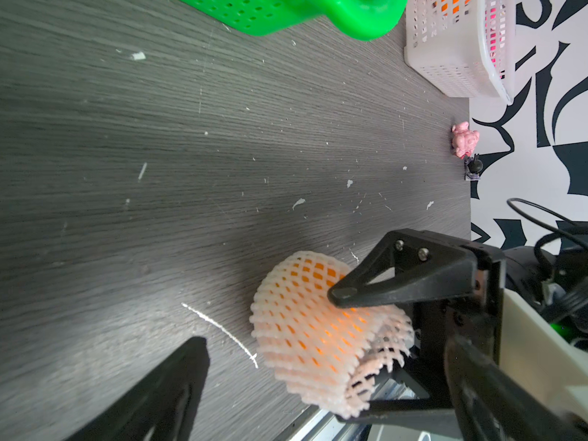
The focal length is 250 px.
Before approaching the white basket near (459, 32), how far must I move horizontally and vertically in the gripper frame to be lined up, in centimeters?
The gripper should go 16.1 centimeters right and 13.3 centimeters up.
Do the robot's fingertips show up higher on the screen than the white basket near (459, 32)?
No.
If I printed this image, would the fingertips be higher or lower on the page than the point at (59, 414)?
The fingertips are higher in the image.
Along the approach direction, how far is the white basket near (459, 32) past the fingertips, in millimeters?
278 millimeters forward.
